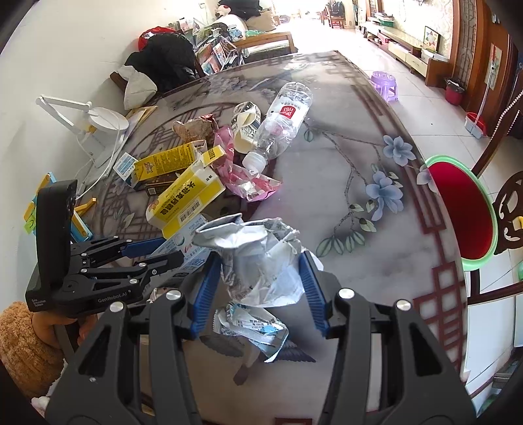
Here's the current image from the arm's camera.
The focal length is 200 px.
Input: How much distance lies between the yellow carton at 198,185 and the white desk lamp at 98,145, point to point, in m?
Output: 0.529 m.
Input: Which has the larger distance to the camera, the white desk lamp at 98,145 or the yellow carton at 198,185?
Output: The white desk lamp.
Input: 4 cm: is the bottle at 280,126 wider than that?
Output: Yes.
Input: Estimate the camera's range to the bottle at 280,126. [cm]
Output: 27.2 cm.
